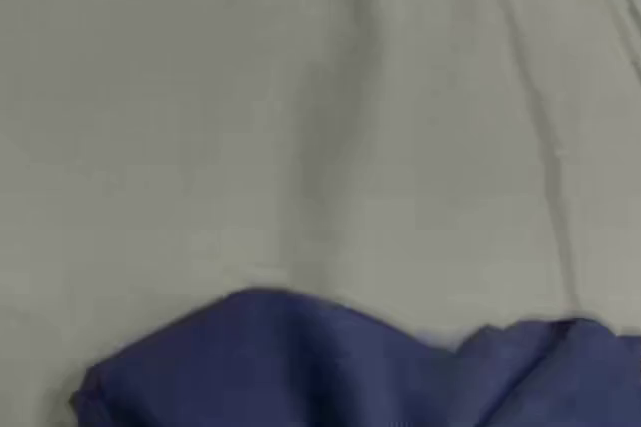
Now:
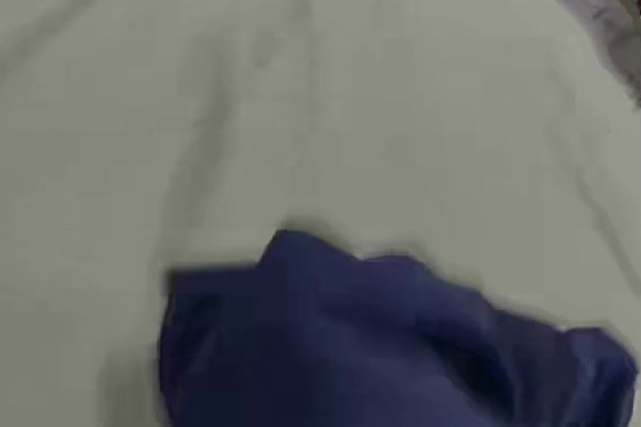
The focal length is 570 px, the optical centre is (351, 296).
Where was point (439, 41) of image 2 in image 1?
out of view
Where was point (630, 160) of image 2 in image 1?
out of view
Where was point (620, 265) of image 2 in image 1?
out of view
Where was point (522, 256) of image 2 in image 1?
[628, 221]
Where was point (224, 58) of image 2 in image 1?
out of view
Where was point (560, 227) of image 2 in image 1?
out of view
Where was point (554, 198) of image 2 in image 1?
out of view
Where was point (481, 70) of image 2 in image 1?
out of view
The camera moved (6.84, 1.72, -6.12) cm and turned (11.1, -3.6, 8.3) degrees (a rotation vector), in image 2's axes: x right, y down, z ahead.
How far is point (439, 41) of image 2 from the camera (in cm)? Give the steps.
In image 1: out of view, so can't triangulate
Depth by eye: about 48.7 cm
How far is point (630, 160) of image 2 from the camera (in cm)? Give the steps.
In image 1: out of view, so can't triangulate
Depth by eye: about 67.7 cm
